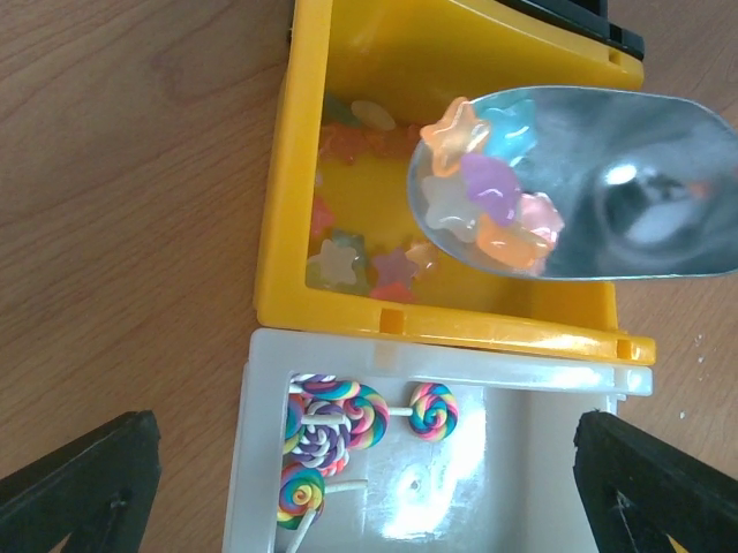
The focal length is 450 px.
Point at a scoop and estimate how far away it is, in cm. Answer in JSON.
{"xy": [637, 169], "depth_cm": 14.9}
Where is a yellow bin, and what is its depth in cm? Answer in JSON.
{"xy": [408, 57], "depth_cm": 17.3}
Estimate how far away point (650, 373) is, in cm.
16.0
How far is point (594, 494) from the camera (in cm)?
8.6
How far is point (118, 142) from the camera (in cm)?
17.3
